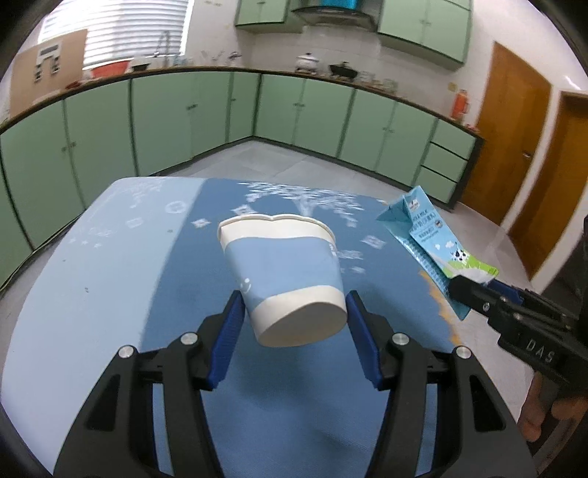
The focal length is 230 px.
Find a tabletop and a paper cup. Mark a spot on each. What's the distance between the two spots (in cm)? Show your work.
Tabletop: pixel (110, 294), depth: about 17.3 cm
Paper cup: pixel (283, 265), depth: about 11.7 cm
Offset in the image plane: about 19.3 cm
Depth offset = 17.3 - 11.7 = 5.6 cm
Total distance = sqrt(offset in the image plane^2 + depth offset^2) = sqrt(19.3^2 + 5.6^2) = 20.1 cm
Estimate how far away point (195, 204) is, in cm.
30.8
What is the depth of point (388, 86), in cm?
146.4
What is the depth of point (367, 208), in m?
0.38
